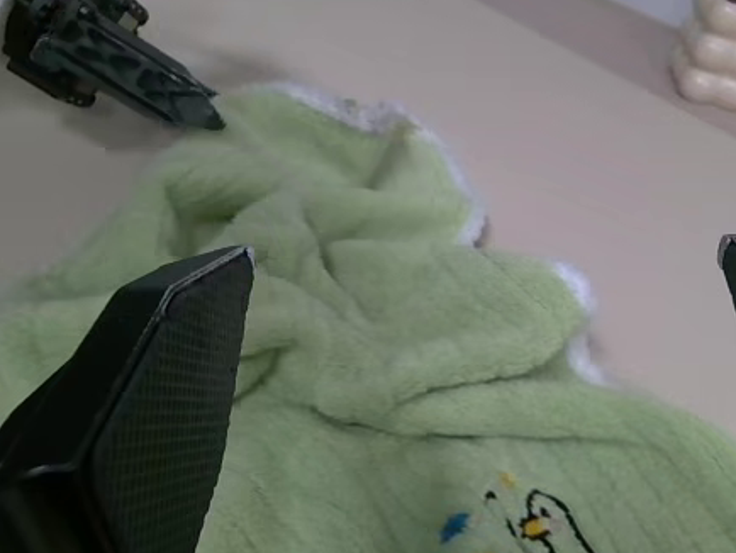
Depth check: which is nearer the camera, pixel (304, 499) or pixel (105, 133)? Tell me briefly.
Pretty sure it's pixel (304, 499).

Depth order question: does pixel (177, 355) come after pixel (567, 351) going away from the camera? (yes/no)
No

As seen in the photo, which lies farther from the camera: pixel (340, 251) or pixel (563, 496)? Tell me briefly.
Pixel (340, 251) is deeper.

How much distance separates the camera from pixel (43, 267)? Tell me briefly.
Estimated at 0.269m.

